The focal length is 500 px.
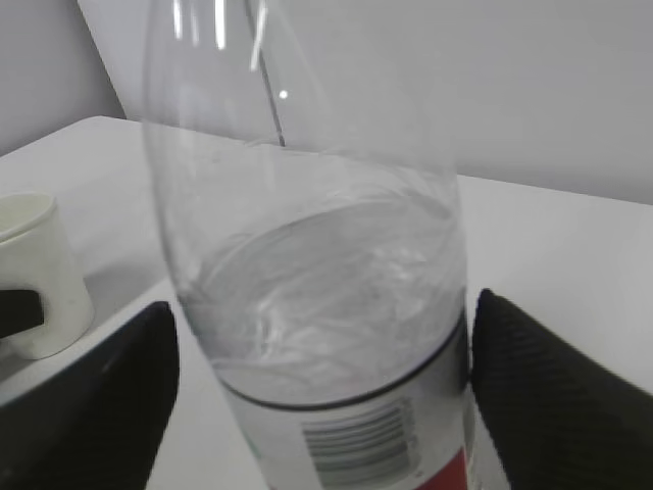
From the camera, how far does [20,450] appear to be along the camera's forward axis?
0.066 m

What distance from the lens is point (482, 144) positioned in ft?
1.277

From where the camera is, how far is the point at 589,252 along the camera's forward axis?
295 mm

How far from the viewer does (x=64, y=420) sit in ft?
0.238

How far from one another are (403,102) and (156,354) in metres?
0.348

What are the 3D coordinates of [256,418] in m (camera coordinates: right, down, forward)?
(-0.015, 0.039, 0.103)

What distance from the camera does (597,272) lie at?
28.1 cm

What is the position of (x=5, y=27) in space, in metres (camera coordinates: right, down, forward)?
(-0.431, -0.266, 0.671)

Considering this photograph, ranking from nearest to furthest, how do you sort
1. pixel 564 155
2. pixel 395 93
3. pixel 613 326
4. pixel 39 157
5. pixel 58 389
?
pixel 58 389 → pixel 613 326 → pixel 564 155 → pixel 395 93 → pixel 39 157

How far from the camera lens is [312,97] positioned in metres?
0.472

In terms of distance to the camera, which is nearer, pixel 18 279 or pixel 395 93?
pixel 18 279

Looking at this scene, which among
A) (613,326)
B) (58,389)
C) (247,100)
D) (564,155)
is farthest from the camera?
(247,100)

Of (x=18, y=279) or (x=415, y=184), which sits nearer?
(x=18, y=279)

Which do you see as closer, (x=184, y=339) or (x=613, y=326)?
(x=613, y=326)

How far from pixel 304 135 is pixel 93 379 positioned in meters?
0.442

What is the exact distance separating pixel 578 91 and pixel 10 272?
36.3cm

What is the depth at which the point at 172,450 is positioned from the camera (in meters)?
0.242

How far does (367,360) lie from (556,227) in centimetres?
26.5

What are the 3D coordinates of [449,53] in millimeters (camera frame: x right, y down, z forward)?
(87, -125, 364)

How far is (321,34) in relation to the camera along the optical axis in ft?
1.400

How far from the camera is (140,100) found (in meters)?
0.735

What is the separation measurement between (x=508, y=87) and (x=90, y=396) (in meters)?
0.341

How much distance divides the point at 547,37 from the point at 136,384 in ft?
1.052
